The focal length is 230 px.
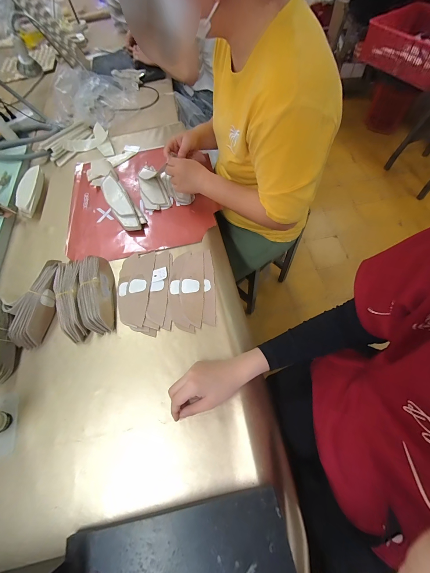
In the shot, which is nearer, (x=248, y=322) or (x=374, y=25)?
(x=248, y=322)

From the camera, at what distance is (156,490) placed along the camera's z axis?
361 mm

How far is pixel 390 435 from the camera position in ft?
0.906

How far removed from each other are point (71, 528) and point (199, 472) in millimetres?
195

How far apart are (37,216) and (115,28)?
1192mm

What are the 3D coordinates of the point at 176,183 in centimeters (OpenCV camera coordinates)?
(-9.1, -24.3, 55.1)

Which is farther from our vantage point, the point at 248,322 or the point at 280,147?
the point at 248,322

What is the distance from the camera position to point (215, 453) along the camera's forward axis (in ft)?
1.237

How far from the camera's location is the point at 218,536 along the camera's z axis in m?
0.312

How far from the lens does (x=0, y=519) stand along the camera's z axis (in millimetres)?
353

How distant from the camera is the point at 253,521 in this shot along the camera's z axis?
0.313 meters

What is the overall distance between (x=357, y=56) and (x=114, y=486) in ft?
8.646

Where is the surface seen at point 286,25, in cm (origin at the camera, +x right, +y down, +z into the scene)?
(10.9, -39.5, 35.3)

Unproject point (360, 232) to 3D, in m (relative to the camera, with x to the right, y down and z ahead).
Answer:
(0.914, -0.341, 1.466)

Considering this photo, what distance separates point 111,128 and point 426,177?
175.4 cm

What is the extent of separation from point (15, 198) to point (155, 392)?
607mm

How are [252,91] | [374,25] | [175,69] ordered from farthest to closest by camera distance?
[374,25], [175,69], [252,91]

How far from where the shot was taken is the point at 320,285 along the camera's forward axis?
1232mm

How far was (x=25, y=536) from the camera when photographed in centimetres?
34.1

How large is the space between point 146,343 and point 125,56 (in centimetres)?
121.7

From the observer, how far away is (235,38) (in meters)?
0.398

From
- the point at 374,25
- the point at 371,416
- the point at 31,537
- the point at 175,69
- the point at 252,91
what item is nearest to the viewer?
the point at 371,416

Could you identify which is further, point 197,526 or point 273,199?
point 273,199
